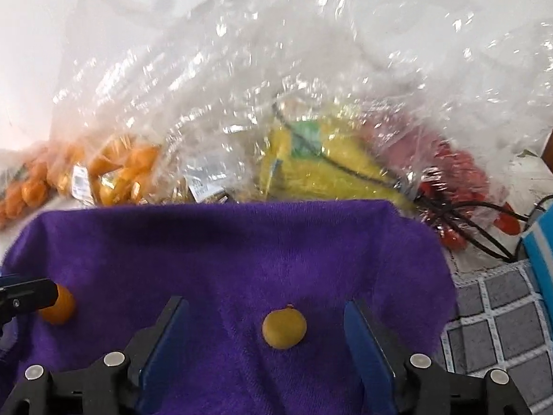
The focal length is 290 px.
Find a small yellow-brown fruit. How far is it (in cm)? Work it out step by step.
Location: (284, 328)
Opposite edges: (275, 310), (293, 346)
Apparent size = √((293 − 275)² + (346 − 310)²) = 40 px
Actual size ≈ 2.3 cm
Distance from the camera = focal length × actual size ÷ apparent size = 290 × 2.3 ÷ 40 = 16.7 cm
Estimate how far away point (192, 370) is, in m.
0.162
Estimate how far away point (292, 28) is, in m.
0.182
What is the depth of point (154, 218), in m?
0.215
